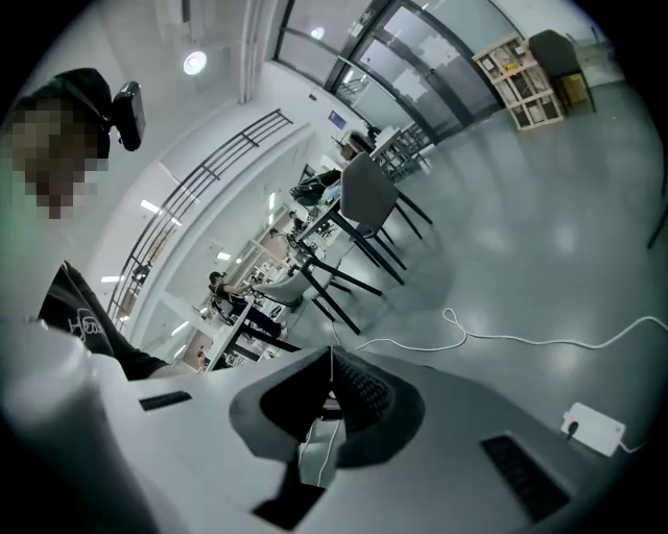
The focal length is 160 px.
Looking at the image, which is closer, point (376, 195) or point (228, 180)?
point (376, 195)

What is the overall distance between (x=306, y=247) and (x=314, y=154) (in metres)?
4.031

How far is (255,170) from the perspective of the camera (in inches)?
117.79

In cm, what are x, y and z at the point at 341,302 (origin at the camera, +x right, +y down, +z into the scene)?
(9.9, 33.0, 160.6)

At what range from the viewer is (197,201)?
8.951 feet

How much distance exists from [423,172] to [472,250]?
6.678 ft

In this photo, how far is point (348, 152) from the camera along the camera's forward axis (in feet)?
10.110

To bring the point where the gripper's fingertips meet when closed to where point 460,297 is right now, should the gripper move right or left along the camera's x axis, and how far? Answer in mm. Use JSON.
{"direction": "right", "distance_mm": 656}

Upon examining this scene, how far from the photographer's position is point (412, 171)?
248.5 cm

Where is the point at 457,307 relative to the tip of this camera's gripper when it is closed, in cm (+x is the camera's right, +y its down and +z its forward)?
(62.6, 12.5, 54.4)

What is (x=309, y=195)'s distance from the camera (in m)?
1.363

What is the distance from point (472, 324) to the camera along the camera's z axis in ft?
1.778

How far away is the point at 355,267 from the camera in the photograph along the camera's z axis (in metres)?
1.899

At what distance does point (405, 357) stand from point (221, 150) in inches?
196.50

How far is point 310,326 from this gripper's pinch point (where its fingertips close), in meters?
1.850

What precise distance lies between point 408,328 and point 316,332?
106.3 centimetres

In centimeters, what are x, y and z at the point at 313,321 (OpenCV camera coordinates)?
(-22.5, 61.7, 186.5)

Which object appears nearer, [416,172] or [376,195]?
[376,195]

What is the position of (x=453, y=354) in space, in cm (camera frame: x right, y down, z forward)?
(52.2, 35.8, 53.5)

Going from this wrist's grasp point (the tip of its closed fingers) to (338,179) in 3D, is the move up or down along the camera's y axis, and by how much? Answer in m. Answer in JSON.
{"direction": "up", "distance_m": 0.785}

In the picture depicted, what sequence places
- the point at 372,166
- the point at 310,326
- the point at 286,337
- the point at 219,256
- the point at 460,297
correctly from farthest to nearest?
the point at 219,256
the point at 286,337
the point at 310,326
the point at 372,166
the point at 460,297

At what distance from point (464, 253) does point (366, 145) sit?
3.381 m

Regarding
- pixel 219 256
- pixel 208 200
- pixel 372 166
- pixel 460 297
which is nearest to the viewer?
pixel 460 297

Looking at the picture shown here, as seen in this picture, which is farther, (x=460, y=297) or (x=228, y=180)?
(x=228, y=180)

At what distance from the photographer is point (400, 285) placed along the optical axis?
1.092 meters

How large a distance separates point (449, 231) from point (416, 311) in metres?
0.665

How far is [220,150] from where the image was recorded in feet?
9.160
